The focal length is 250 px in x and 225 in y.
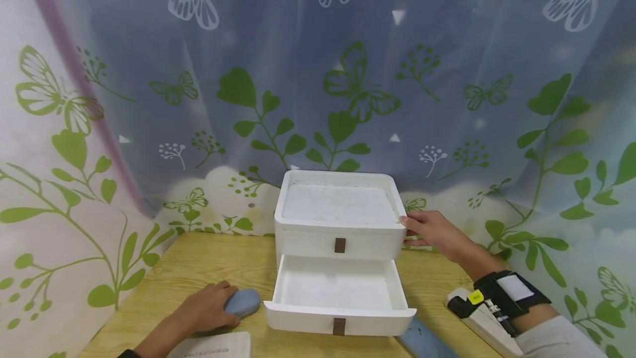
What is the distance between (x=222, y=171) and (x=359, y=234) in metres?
0.382

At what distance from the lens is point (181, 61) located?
0.462 m

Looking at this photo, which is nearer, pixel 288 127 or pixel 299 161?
pixel 288 127

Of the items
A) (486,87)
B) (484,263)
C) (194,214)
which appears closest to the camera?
(484,263)

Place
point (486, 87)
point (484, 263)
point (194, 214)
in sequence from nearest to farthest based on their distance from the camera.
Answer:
point (484, 263), point (486, 87), point (194, 214)

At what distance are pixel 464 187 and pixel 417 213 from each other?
0.192m

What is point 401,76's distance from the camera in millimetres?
478

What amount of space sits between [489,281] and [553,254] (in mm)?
363

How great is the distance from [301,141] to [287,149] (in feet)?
0.140

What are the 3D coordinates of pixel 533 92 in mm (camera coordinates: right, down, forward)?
(396, -177, 460)

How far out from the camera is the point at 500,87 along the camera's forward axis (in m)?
0.463

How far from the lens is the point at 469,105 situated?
48.1 cm

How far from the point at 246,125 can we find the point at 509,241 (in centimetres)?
72.5

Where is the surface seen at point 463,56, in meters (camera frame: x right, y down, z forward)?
(0.255, -0.239, 0.439)

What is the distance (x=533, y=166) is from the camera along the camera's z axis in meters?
0.556

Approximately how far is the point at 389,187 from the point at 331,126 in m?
0.217

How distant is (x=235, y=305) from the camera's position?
1.761 feet

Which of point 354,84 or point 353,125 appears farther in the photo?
point 353,125

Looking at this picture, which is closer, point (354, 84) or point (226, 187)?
point (354, 84)

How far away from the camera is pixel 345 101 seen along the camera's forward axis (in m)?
0.516

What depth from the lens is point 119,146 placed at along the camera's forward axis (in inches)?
21.57

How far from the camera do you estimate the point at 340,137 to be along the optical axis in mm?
574

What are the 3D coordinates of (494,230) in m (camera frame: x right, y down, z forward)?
(0.487, 0.158, 0.690)
